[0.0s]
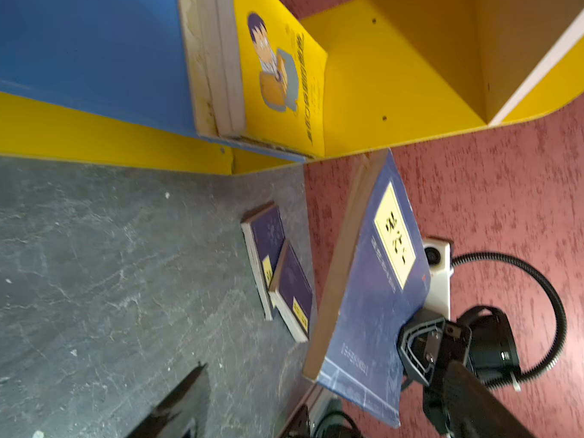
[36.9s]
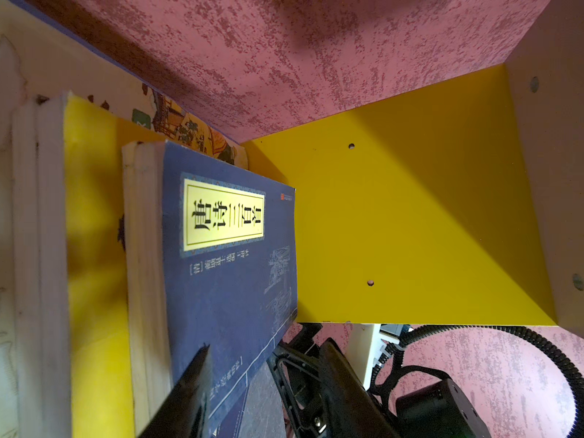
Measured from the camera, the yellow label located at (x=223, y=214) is 141 millimetres away.
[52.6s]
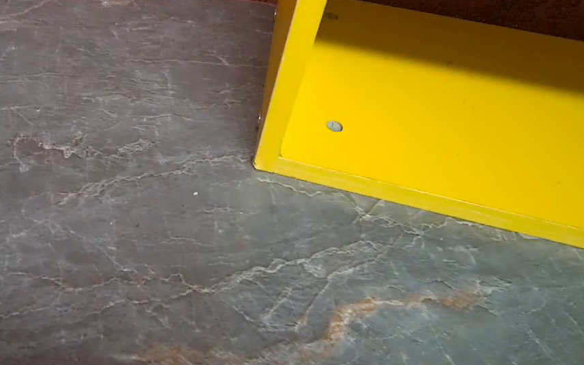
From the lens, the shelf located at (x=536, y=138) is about 335 millimetres away.
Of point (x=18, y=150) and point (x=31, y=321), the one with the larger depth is point (x=18, y=150).
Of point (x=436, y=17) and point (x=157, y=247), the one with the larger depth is point (x=436, y=17).
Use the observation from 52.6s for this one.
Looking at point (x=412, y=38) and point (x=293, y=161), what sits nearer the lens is point (x=293, y=161).
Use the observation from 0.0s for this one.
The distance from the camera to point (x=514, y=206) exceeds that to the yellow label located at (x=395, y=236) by 444 millimetres.
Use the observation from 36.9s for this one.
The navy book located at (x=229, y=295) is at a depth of 143 millimetres.
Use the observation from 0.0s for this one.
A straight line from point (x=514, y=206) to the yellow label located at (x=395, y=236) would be 646 millimetres long.
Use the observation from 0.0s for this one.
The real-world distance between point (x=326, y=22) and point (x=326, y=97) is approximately 102 millimetres.
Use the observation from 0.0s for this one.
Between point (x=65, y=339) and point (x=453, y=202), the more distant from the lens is point (x=453, y=202).
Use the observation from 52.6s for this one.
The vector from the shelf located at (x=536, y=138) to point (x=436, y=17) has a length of 132 millimetres.
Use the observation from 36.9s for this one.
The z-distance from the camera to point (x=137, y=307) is 98 millimetres.
